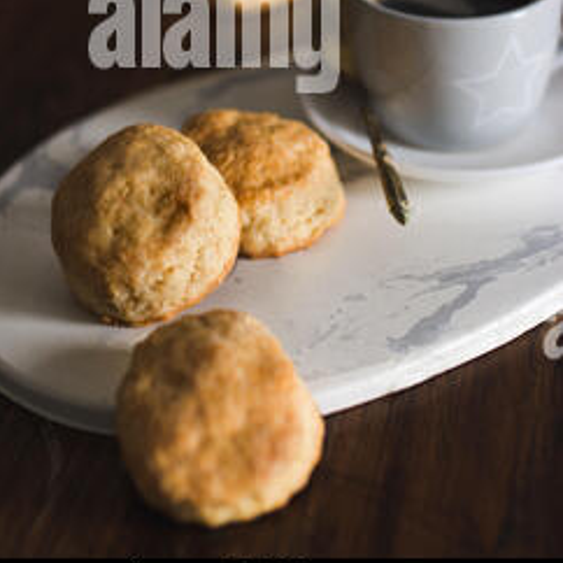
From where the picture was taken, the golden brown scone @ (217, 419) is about 53.2 cm away.
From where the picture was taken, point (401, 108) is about 65.3 cm away.
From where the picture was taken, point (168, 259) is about 57.7 cm away.
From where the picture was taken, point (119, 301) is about 58.1 cm away.
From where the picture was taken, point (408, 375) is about 57.5 cm away.
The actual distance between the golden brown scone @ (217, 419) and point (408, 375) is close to 7.4 cm.
